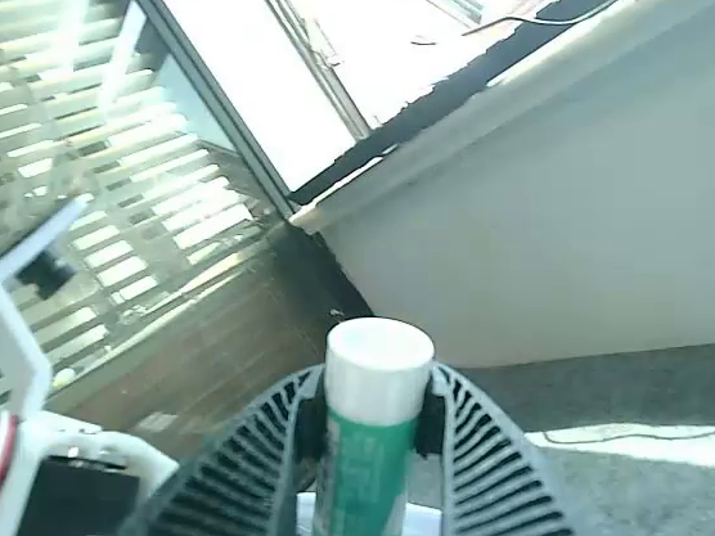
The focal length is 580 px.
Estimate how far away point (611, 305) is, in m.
0.541
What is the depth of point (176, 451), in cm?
65.8
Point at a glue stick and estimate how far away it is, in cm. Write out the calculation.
Position in the image: (377, 373)
Edges: (326, 445), (410, 454)
Apparent span = sqrt((410 - 326)^2 + (454 - 445)^2) = 84 px
Real span: about 1.7 cm
Distance = focal length * real span / apparent span = 580 * 1.7 / 84 = 11.7 cm
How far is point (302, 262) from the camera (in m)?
0.796
